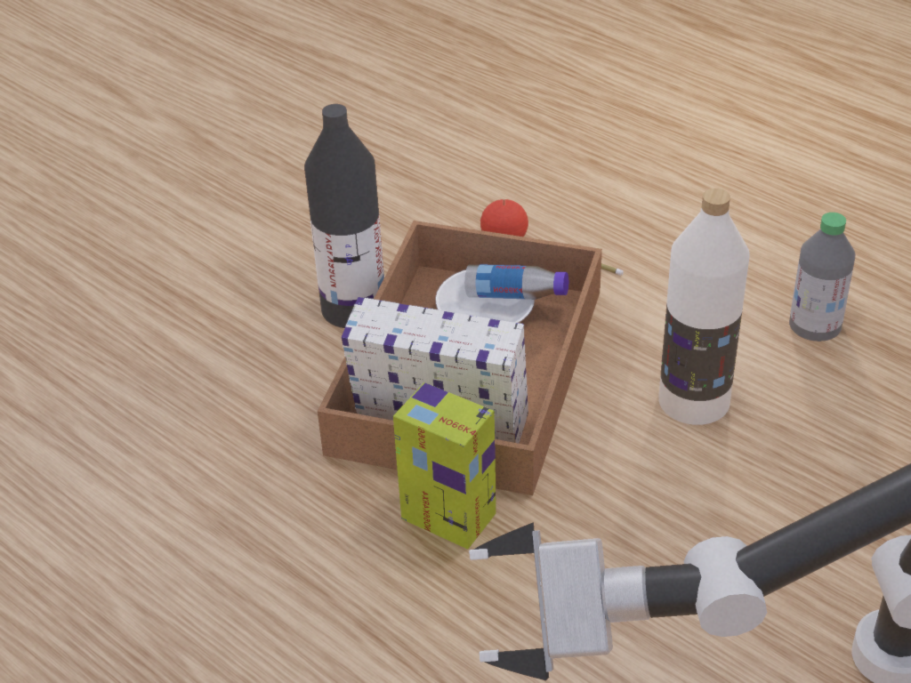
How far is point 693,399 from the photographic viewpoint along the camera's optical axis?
176.0 cm

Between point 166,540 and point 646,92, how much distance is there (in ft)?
3.655

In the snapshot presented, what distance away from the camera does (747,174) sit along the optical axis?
217.1cm

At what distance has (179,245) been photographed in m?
2.085

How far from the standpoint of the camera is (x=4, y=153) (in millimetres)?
2271

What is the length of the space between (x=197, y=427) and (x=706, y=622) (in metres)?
0.742

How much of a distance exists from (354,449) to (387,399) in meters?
0.071

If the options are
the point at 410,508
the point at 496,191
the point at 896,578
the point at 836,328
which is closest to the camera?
the point at 896,578

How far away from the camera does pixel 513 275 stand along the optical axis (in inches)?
74.50

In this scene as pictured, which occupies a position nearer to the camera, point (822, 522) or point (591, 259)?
point (822, 522)

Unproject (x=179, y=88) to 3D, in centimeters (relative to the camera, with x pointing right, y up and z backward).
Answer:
(-45.1, 41.3, -239.7)

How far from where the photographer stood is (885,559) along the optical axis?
1.441 m

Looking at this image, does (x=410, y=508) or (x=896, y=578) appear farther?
(x=410, y=508)

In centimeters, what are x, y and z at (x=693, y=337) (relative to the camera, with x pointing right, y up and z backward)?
(27.5, 0.5, -169.7)

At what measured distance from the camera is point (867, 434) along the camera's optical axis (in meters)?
1.767

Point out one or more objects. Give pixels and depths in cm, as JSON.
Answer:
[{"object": "bottle", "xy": [823, 281], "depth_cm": 182.8}]

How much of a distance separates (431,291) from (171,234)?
1.321 ft

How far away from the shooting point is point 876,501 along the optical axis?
1.314 m
